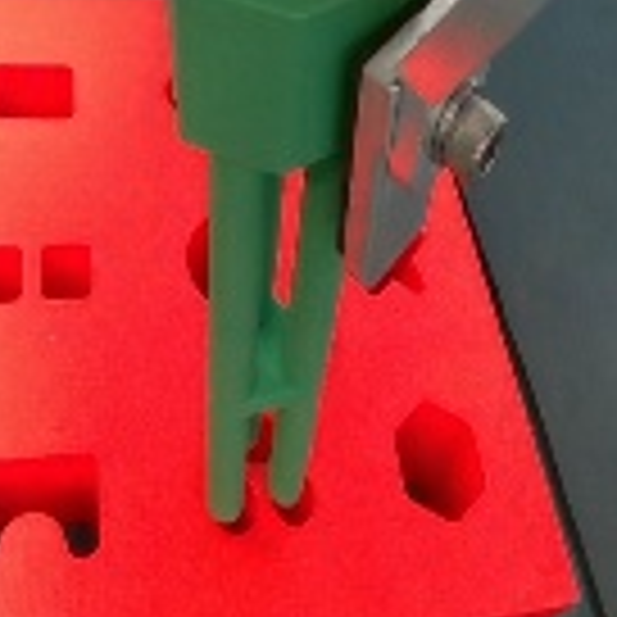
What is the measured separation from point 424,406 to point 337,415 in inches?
1.42

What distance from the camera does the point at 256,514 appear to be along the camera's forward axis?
0.24 meters

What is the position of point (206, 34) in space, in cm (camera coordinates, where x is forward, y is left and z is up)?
(10.9, 1.6, 3.2)

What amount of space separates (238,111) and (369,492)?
15.4cm

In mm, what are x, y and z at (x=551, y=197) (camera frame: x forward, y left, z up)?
(360, -120, 42)

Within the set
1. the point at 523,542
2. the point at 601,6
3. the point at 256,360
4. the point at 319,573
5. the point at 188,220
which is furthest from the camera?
the point at 601,6

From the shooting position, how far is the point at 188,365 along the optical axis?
252mm

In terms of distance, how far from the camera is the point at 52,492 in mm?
237

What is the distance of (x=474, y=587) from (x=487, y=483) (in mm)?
31

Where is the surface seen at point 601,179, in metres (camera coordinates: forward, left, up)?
(0.347, -0.139, 0.047)

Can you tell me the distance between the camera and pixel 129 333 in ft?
0.82

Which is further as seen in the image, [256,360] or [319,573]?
[319,573]

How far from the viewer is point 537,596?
250mm

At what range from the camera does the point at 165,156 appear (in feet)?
0.95

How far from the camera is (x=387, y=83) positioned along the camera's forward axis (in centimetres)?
10.9

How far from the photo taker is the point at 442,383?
0.908ft

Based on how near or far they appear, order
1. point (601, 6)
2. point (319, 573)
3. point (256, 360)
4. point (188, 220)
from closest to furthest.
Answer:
point (256, 360) < point (319, 573) < point (188, 220) < point (601, 6)

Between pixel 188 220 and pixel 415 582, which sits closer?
pixel 415 582

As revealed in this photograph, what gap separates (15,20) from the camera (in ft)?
0.98

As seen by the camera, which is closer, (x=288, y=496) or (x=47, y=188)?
(x=288, y=496)

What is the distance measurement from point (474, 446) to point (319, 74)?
0.18 metres

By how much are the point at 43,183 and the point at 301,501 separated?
13.4 cm

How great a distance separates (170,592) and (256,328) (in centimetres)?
8.6
